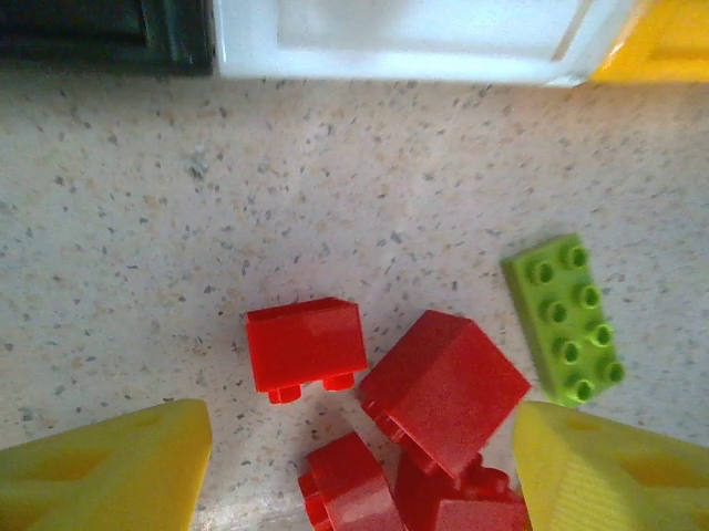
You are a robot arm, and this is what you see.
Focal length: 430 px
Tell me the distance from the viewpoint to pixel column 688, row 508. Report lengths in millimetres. 56 millimetres
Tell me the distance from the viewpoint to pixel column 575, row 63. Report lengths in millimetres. 138 millimetres
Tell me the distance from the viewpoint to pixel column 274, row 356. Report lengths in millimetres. 116 millimetres
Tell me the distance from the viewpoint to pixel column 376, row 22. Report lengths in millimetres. 116 millimetres
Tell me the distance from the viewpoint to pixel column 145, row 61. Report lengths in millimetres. 109 millimetres
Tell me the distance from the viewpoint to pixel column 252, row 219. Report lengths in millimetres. 145 millimetres
